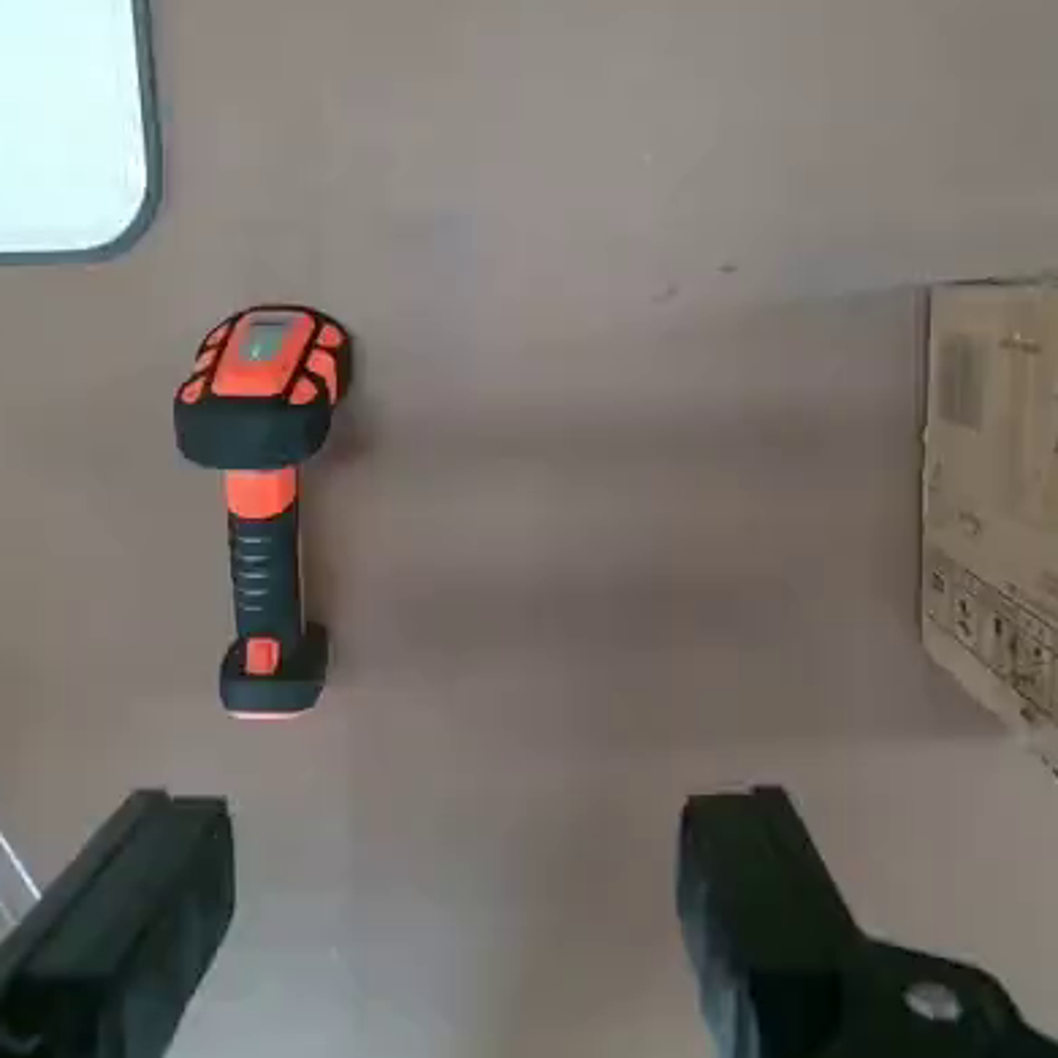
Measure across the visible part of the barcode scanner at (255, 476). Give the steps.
Actual size ≈ 20.1 cm
Edge pixels: (235, 713), (270, 305)
Size in pixels = √((270 - 235)² + (713 - 305)²) = 409 px
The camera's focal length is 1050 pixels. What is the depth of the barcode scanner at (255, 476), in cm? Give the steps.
Depth = focal length · actual size / size in pixels = 1050 · 20.1 / 409 = 51.6 cm
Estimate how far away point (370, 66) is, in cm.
52.0
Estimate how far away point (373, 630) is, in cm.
57.6
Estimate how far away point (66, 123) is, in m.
0.520
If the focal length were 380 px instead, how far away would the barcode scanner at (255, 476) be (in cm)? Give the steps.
Depth = focal length · actual size / size in pixels = 380 · 20.1 / 409 = 18.7 cm
